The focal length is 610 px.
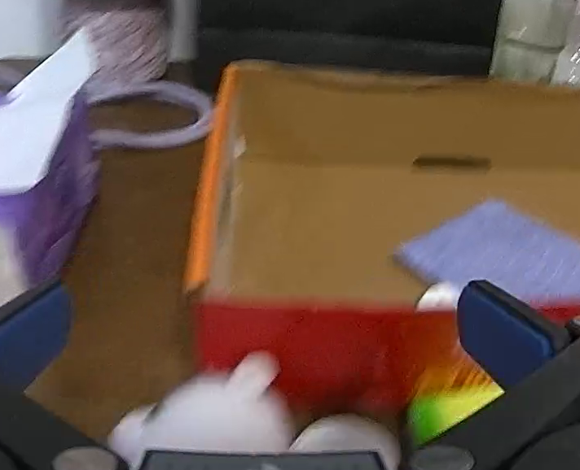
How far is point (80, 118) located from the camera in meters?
0.34

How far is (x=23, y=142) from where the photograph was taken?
26.2 centimetres

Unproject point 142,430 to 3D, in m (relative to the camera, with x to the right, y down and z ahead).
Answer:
(-0.051, 0.071, 0.207)

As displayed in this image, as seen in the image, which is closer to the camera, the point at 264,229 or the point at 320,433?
the point at 320,433

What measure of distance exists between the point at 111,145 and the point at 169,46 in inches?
7.27

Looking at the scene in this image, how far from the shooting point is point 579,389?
0.08 meters

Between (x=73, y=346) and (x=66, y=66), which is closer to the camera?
(x=73, y=346)

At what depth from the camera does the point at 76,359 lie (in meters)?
0.28

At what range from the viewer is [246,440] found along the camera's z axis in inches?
7.72

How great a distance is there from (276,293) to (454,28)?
296 mm

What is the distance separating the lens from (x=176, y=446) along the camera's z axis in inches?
7.46

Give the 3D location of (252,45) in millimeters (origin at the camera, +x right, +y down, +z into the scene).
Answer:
(-31, -157, 492)

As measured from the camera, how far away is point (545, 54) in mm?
550

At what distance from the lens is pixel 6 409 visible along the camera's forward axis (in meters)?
0.07

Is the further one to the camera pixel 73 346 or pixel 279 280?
pixel 279 280

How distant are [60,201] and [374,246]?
18.2cm

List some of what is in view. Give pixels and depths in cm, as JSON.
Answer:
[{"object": "green packet", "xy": [449, 407], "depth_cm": 24.0}, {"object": "purple cloth", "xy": [523, 256], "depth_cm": 33.9}, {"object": "white plush toy", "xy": [212, 413], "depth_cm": 20.4}]

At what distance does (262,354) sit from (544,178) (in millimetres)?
305
